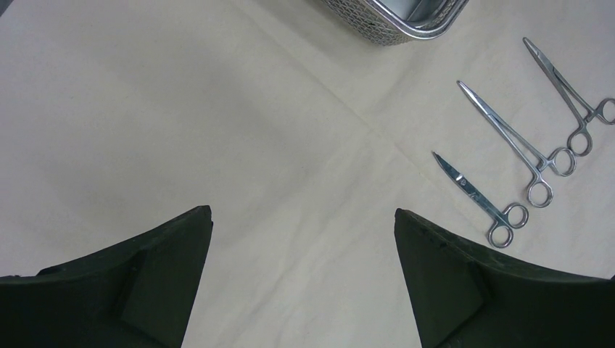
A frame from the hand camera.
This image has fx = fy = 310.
L/R offset to the cloth at pixel <184, 104> (mm; positive means left)	+98
TCP to the cloth at pixel <184, 104> along tool axis (mm)	127
